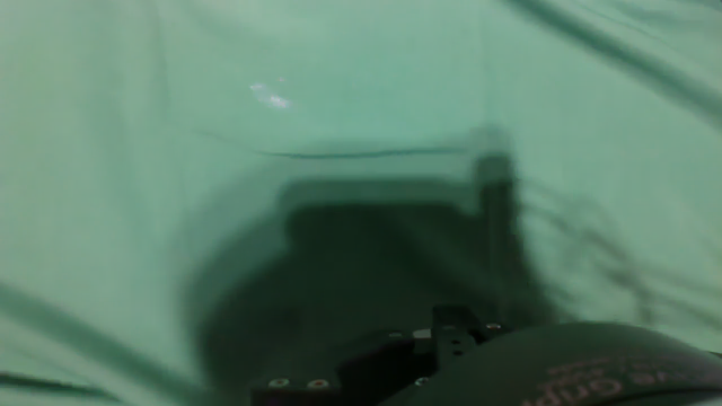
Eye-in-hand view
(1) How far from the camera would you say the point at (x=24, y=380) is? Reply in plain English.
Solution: The point at (x=24, y=380) sits 27.1 cm from the camera.
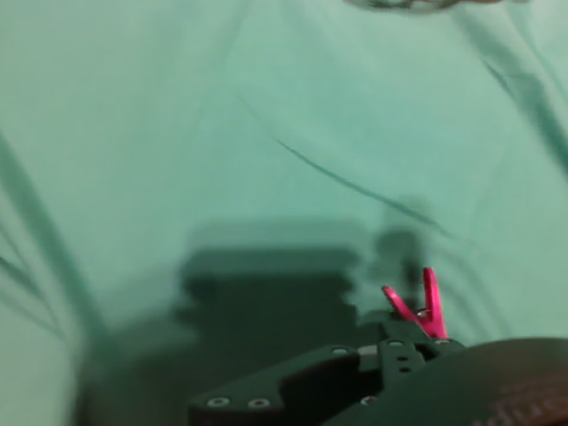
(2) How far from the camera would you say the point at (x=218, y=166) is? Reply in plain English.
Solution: The point at (x=218, y=166) sits 30.2 cm from the camera.
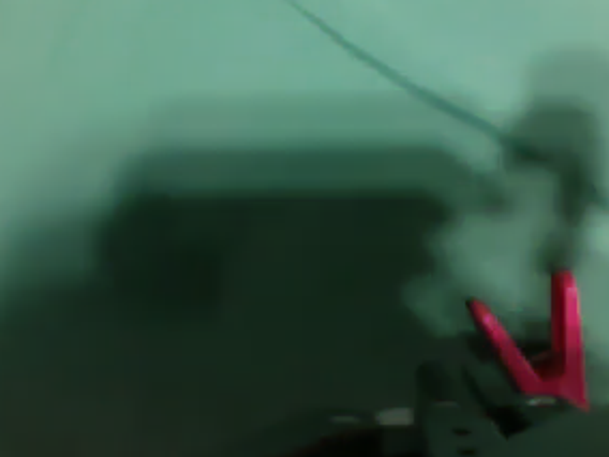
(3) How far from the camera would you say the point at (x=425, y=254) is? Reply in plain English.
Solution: The point at (x=425, y=254) sits 28.6 cm from the camera.
